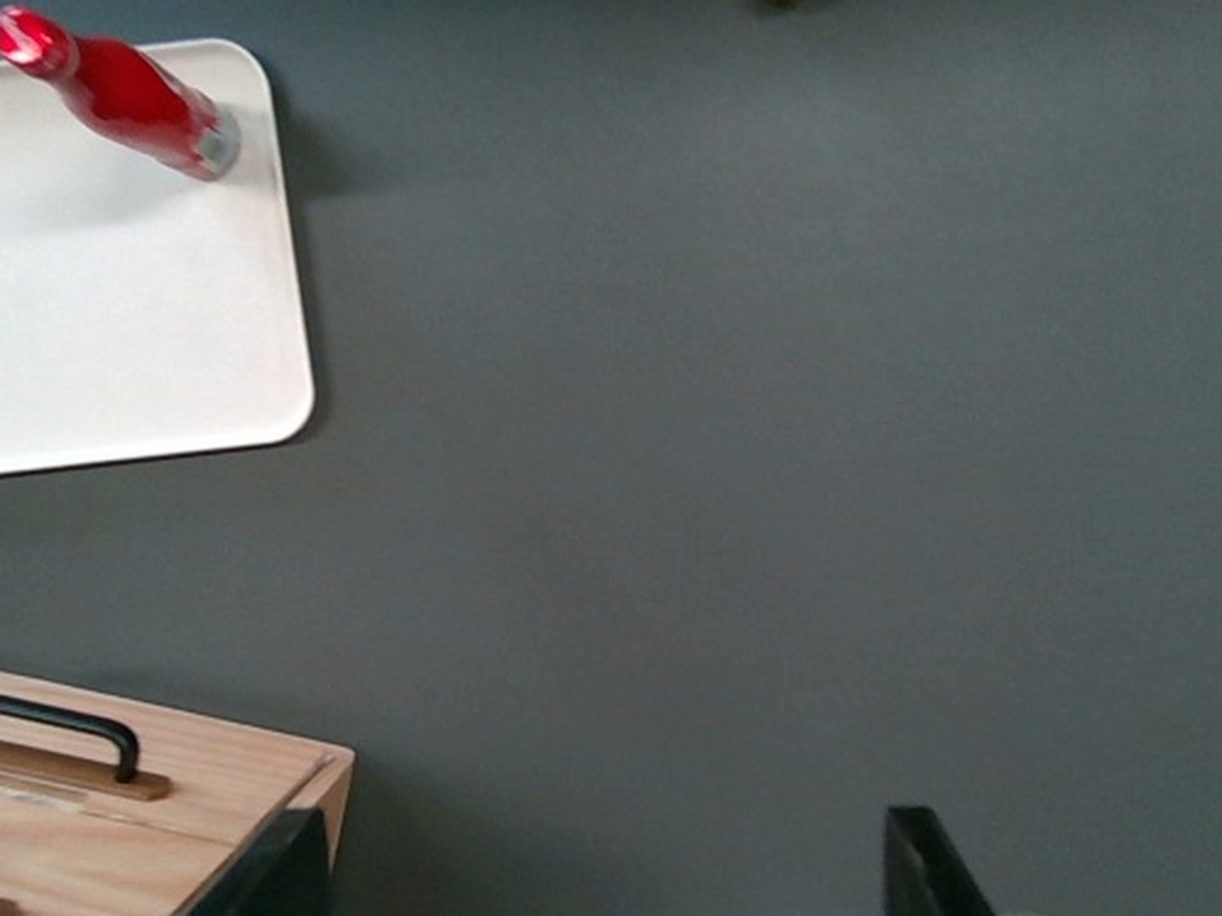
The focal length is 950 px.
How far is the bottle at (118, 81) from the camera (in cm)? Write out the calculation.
Actual span ≈ 4.6 cm
Opposite edges: (88, 127), (138, 52)
Span in the image = √((138 − 88)² + (127 − 52)²) = 90 px
Distance from the camera = focal length × actual span ÷ span in the image = 950 × 4.6 ÷ 90 = 48.6 cm
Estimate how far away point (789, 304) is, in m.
0.653
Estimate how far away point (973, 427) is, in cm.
66.9
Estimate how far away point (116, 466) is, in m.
0.645
